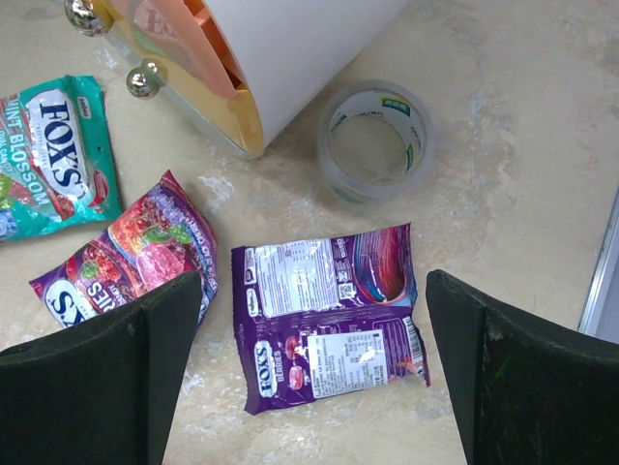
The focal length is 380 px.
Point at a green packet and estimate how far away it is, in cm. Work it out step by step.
Location: (56, 162)
Edge pixels: (38, 85), (61, 228)
Size in the image = sqrt((61 - 38)^2 + (228 - 85)^2) = 145 px
Actual size ≈ 12.1 cm
Depth = focal length * actual size / size in the image = 380 * 12.1 / 145 = 31.7 cm
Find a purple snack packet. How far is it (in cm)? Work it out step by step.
Location: (325, 328)
Edge pixels: (235, 332), (412, 308)
Size in the image = sqrt((412 - 235)^2 + (332 - 308)^2) = 179 px
Actual size ≈ 14.6 cm
Depth = focal length * actual size / size in the image = 380 * 14.6 / 179 = 31.0 cm
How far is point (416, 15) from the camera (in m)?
0.367
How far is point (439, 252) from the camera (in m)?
0.342
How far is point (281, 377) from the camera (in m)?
0.303
